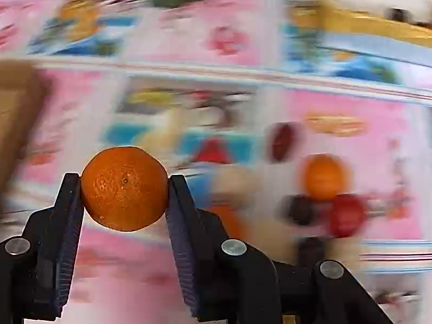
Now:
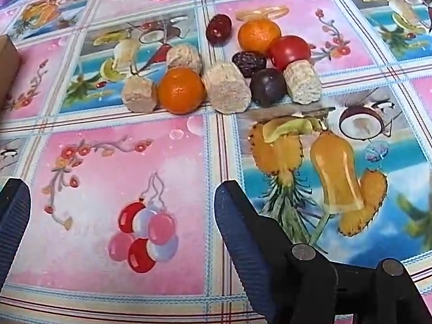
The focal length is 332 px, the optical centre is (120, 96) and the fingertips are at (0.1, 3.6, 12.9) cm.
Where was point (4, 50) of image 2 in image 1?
[27, 86]
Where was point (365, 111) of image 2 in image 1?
[391, 301]
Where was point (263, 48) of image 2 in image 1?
[323, 200]
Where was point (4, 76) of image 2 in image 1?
[23, 114]
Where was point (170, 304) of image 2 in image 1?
out of view
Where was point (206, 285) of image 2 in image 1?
out of view
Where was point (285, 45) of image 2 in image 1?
[345, 208]
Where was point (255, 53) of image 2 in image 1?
[313, 203]
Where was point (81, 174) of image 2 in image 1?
[91, 290]
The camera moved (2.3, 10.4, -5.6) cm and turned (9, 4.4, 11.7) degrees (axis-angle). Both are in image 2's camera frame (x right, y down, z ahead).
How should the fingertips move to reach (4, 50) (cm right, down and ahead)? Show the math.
In image 1: (27, 86)
Lens distortion: small
With the camera's turn undone = (27, 86) rotated by (-9, -4.4, -11.7) degrees = (3, 161)
Parallax in y = 161 - 50 = 111 px
Pixels from centre = 161 - 96 = 65 px
Depth = (focal length · move down - pixels from centre · move ahead) / parallax = (332 · 10.4 - 65 · (-5.6)) / 111 = (3452.8 - (-364)) / 111 = 3816.8 / 111 = 34.4 cm
Right of the camera ≈ -12.7 cm
Down from the camera ≈ -5.0 cm
Offset = (right, down, depth) - fingertips = (-12.7, -5.0, 34.4) - (0.1, 3.6, 12.9) = (-12.8, -8.6, 21.5) cm
If I closed now, would that point be between the fingertips? no
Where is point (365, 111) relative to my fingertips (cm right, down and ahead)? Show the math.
In image 1: (391, 301)
Lens distortion: too large to triangulate
Estimated depth ≈ 17.8 cm
Right of the camera ≈ 16.4 cm
Down from the camera ≈ 1.0 cm
Offset = (right, down, depth) - fingertips = (16.4, 1.0, 17.8) - (0.1, 3.6, 12.9) = (16.3, -2.6, 4.9) cm
If I closed now, would that point be between the fingertips? no
